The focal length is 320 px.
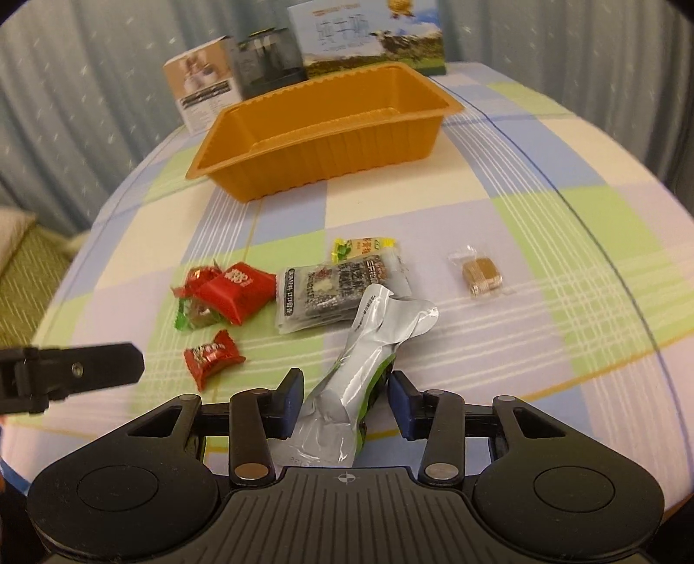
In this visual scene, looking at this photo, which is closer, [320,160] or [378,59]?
[320,160]

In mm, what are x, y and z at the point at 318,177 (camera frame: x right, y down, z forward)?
(-29, -126, 316)

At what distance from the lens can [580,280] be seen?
18.4cm

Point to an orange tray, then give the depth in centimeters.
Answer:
[329,152], 28.3 centimeters

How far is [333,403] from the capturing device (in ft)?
0.409

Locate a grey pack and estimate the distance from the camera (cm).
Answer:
(338, 286), 19.8 cm

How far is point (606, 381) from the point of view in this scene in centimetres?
13.9

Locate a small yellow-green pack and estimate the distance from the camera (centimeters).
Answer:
(362,248), 22.8 centimeters

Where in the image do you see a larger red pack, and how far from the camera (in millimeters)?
[236,288], 204 millimeters

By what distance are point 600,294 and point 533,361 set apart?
7.9 centimetres

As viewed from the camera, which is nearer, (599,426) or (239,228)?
(599,426)

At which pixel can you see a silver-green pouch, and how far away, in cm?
(372, 342), 14.1 cm

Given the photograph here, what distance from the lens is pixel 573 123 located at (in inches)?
12.71

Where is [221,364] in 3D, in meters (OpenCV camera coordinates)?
(-0.080, 0.041, 0.195)

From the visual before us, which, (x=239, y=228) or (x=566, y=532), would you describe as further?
(x=239, y=228)

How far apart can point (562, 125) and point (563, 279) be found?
299mm

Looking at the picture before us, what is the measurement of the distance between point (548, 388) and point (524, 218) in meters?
0.145

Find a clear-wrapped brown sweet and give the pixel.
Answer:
(482, 274)

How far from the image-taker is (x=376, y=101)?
1.304 ft

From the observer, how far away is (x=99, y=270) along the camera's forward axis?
1.081ft

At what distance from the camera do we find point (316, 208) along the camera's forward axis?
29.3cm

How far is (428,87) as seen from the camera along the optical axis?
29.2cm

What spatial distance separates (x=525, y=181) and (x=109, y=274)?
469 mm
